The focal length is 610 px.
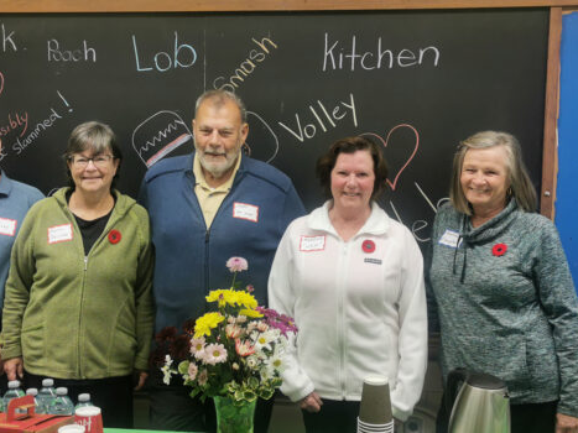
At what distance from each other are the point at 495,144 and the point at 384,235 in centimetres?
49

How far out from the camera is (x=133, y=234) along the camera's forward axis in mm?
2154

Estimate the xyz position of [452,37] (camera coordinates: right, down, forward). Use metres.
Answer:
(0.66, -0.73, 2.55)

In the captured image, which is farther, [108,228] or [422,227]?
[422,227]

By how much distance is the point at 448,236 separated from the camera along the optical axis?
7.16 ft

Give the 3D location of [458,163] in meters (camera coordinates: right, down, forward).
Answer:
(0.59, -0.18, 2.20)

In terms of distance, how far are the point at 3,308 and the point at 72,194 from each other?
0.50 metres

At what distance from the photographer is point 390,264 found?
6.74ft

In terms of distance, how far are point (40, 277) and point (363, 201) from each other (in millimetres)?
1161

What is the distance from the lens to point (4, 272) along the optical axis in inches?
87.5

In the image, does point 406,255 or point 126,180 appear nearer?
point 406,255

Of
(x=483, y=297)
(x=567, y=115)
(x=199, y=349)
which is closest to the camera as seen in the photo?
(x=199, y=349)

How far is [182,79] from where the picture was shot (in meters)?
2.60

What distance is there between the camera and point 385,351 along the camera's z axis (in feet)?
6.81

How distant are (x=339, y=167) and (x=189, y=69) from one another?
912mm

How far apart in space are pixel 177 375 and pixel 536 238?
134 centimetres

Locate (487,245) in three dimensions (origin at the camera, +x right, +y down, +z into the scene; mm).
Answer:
(658, 97, 2112)

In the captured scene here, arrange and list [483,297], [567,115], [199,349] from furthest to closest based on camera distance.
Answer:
[567,115], [483,297], [199,349]

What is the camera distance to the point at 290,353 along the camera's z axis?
2.03 meters

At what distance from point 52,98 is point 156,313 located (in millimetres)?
1103

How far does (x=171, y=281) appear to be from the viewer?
7.10ft

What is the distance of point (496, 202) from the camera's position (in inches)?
84.9

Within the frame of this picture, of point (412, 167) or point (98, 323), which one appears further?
point (412, 167)
